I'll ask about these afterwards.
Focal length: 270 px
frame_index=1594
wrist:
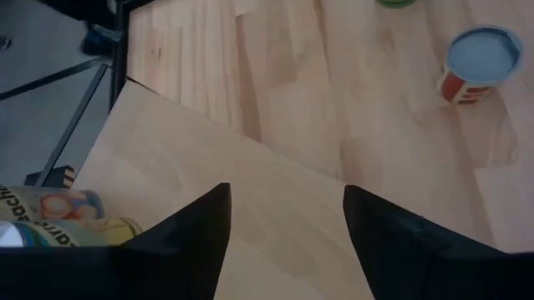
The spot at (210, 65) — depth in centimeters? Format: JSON {"value_cm": 46}
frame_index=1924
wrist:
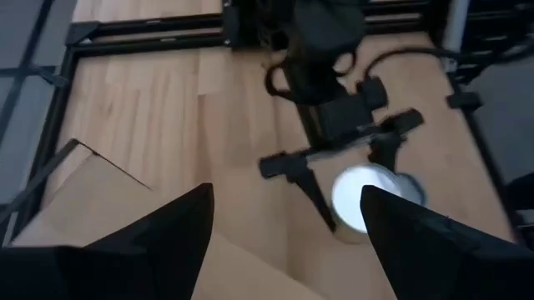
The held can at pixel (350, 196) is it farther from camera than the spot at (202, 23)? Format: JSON {"value": false}
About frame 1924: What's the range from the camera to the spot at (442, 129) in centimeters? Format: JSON {"value_cm": 47}
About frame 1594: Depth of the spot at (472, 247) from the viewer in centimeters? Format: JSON {"value_cm": 6}
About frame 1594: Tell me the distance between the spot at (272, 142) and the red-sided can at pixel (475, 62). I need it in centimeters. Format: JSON {"value_cm": 25}
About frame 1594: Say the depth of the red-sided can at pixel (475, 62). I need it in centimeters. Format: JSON {"value_cm": 28}
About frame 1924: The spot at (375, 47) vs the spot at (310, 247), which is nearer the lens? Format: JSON {"value": "spot at (310, 247)"}
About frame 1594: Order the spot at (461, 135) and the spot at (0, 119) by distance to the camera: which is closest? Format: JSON {"value": "spot at (461, 135)"}
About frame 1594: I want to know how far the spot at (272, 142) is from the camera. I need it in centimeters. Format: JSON {"value_cm": 39}
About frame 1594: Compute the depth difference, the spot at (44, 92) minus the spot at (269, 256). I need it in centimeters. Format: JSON {"value_cm": 159}
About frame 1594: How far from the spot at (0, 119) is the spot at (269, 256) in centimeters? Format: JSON {"value_cm": 259}
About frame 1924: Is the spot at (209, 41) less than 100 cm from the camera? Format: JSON {"value": true}
